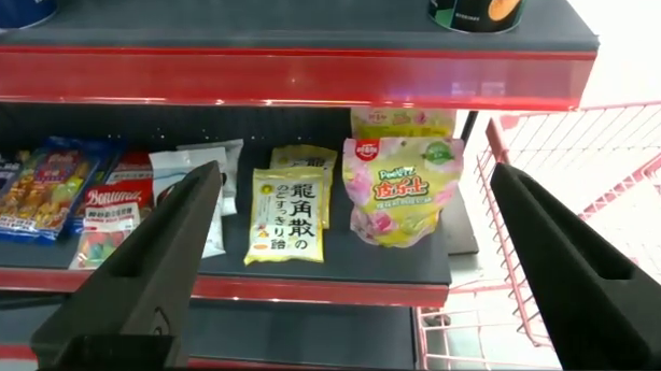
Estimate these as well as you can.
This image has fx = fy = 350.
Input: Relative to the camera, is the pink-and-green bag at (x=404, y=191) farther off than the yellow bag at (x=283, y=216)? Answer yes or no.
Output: no
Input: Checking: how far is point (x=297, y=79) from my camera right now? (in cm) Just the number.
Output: 25.0
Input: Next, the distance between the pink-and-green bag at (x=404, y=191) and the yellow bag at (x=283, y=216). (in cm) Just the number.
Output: 21.8
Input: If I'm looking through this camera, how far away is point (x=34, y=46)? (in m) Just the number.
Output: 0.248
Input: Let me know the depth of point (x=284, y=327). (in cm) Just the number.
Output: 92.4
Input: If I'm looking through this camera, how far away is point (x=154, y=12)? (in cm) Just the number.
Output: 27.0
